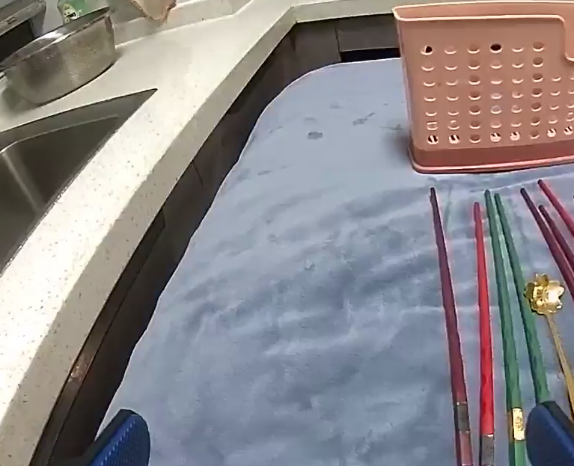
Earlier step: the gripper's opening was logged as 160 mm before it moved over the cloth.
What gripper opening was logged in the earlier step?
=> The logged gripper opening was 160 mm.
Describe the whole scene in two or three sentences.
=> A soft blue-grey cloth covers a surface in what looks like a kitchen, with several coloured sticks and a gold flower-shaped utensil laid out on the right. A pink perforated basket stands behind them. On the left, a pale speckled counter holds a sink and a metal bowl.
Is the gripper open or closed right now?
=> The gripper is open, with its two fingers far apart.
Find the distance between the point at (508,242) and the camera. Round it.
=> 32 cm
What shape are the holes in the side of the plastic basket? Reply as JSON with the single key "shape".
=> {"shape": "round"}
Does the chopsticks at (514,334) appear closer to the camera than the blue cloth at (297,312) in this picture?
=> yep
